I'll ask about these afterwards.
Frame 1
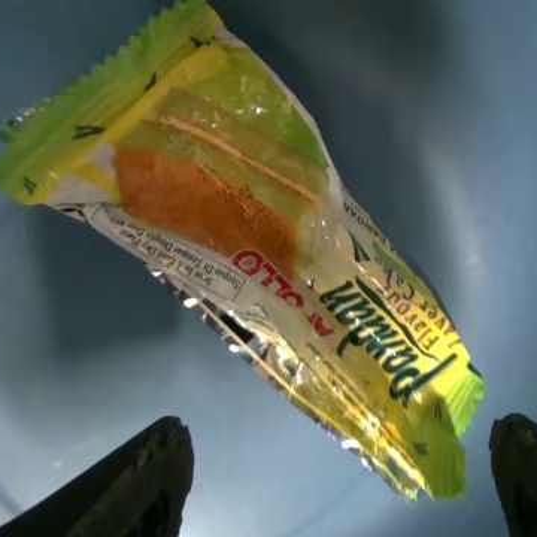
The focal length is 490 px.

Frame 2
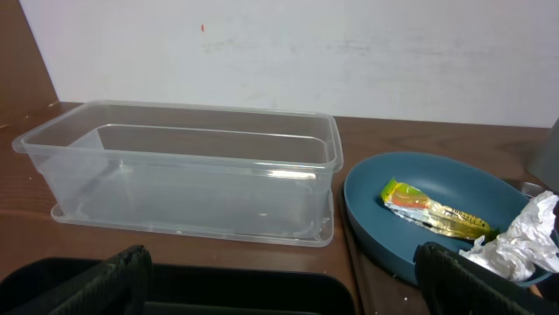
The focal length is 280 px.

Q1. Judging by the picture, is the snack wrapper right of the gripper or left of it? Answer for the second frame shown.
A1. right

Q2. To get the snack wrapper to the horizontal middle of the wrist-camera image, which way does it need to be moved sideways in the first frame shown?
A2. right

